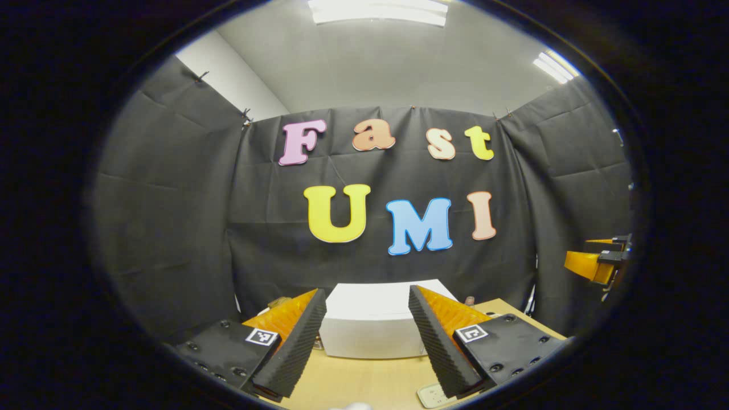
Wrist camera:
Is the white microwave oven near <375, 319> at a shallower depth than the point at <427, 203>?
yes
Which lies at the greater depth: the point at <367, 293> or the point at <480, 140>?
point at <480, 140>
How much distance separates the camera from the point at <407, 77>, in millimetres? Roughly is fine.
1820
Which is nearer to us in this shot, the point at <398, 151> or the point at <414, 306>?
point at <414, 306>
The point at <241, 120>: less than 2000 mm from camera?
yes
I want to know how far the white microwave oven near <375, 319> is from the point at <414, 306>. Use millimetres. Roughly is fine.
391
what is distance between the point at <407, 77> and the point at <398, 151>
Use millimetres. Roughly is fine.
1880
